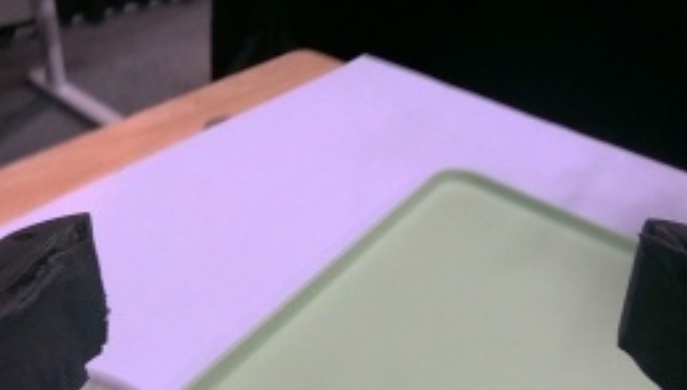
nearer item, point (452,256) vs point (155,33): point (452,256)
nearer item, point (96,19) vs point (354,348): point (354,348)
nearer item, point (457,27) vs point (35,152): point (457,27)
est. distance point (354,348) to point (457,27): 33.3 inches
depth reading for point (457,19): 42.1 inches
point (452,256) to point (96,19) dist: 90.3 inches
